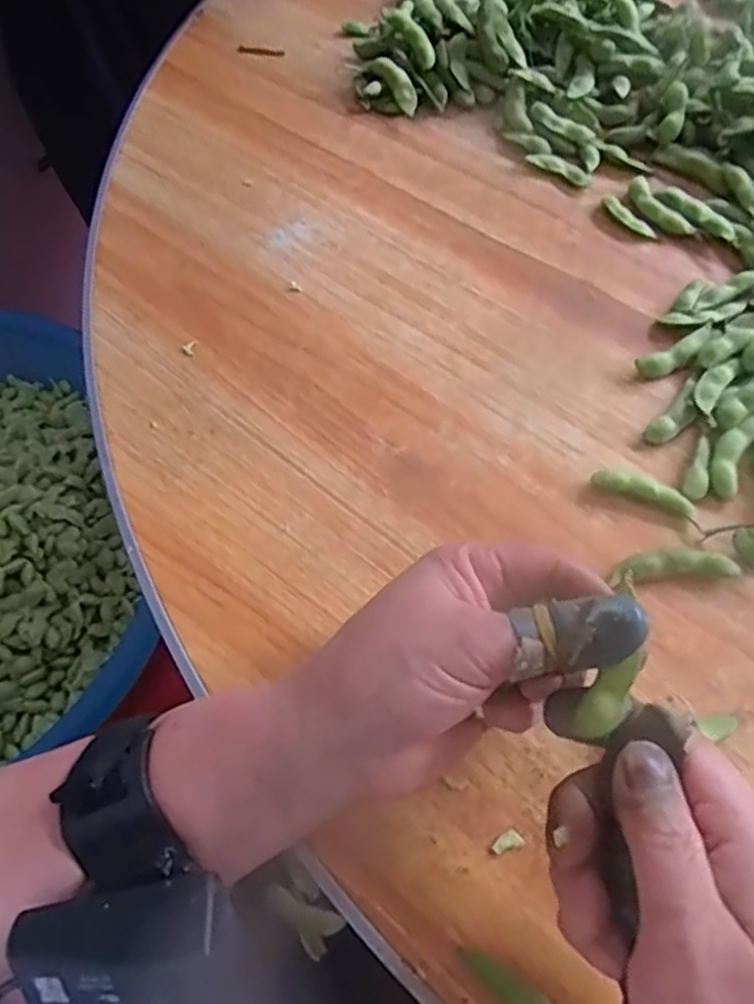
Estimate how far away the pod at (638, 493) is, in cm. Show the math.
Edges: (591, 476), (696, 512)
True span ≈ 5.4 cm
Span in pixels = √((696 − 591)² + (512 − 476)²) = 111 px
Focal length ≈ 720 px
Distance from the camera = focal length × true span / span in pixels = 720 × 5.4 / 111 = 35.0 cm
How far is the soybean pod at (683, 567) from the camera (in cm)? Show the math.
Edges: (608, 581), (741, 568)
True span ≈ 6.1 cm
Span in pixels = √((741 − 608)² + (581 − 568)²) = 134 px
Distance from the camera = focal length × true span / span in pixels = 720 × 6.1 / 134 = 32.8 cm
